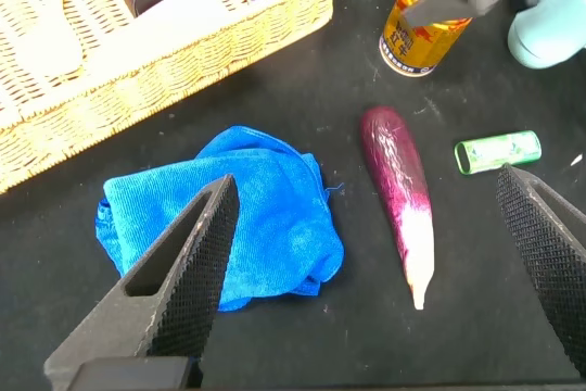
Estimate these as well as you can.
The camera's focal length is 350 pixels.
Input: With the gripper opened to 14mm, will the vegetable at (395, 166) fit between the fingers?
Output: No
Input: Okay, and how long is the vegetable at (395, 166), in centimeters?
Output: 14.9cm
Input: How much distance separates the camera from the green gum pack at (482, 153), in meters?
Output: 0.331m
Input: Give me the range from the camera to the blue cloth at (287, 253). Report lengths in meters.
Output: 0.240m
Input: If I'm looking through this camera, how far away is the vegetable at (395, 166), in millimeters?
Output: 287mm
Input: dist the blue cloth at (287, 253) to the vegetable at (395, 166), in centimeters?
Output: 11.3cm
